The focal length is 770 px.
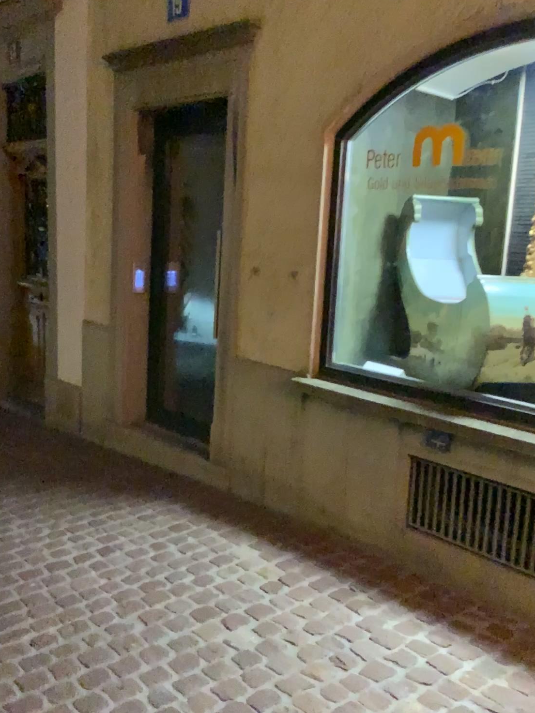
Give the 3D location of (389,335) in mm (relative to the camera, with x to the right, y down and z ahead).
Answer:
(615, -106, 3919)

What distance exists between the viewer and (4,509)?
3786 millimetres

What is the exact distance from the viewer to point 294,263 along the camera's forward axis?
3619 millimetres

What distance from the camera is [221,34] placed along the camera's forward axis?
3.86 metres

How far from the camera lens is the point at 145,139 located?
4.74m

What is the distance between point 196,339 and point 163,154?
1.19 metres

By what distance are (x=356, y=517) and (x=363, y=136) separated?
5.79 ft

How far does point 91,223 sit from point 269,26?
184 cm

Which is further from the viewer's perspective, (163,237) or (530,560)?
(163,237)

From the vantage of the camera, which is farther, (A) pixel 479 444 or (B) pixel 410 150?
(B) pixel 410 150

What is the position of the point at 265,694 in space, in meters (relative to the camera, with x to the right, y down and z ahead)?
(-0.01, 0.99, 2.28)

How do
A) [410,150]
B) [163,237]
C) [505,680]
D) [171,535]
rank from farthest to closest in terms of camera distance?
[163,237]
[171,535]
[410,150]
[505,680]

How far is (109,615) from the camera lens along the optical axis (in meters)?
2.74

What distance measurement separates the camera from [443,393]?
318 cm

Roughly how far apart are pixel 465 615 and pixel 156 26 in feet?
11.2

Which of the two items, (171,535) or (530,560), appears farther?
(171,535)

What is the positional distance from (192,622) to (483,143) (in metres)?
2.61

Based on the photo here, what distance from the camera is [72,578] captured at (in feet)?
9.92

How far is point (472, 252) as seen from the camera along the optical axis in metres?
3.15

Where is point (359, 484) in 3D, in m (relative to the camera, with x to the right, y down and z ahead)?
(0.40, 0.56, 3.39)

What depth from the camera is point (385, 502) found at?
10.8ft

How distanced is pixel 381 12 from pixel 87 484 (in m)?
2.73

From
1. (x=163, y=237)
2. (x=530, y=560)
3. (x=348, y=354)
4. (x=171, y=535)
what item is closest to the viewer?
(x=530, y=560)
